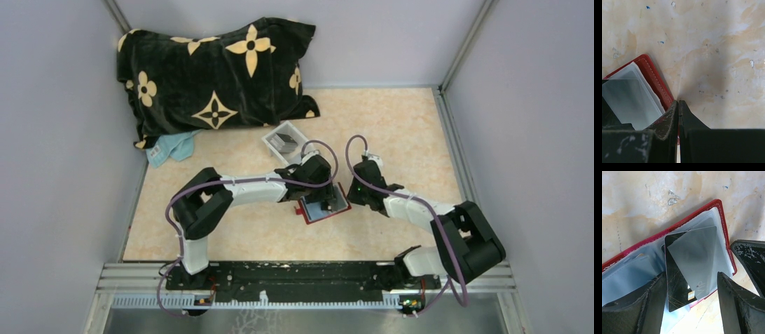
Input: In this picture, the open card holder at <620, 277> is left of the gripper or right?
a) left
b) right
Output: a
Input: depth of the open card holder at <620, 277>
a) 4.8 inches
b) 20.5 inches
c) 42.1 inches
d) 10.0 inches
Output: a
